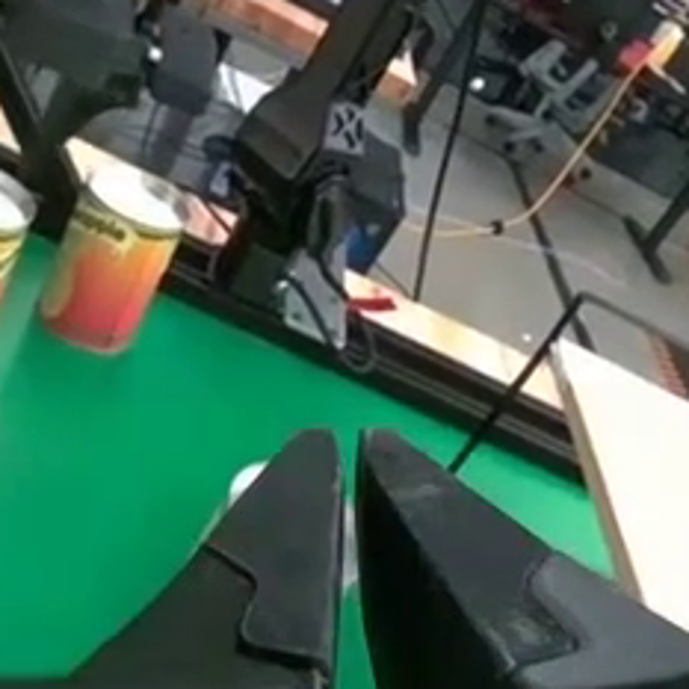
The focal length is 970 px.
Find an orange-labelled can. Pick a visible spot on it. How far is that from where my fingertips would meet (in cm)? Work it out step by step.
Where the fingertips would meet: pixel (359, 491), depth ≈ 10.9 cm
Orange-labelled can: pixel (134, 214), depth ≈ 58.9 cm
Ahead = object depth - fingertip depth = 58.9 - 10.9 = 48.0 cm
Right of the fingertips ≈ -9.1 cm
Down from the fingertips ≈ -8.8 cm
Total distance = √(ahead² + right² + down²) = √(48.0² + (-9.1)² + (-8.8)²) = 49.6 cm
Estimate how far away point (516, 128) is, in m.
4.833
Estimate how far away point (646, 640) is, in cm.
6.2
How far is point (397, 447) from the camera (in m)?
0.098
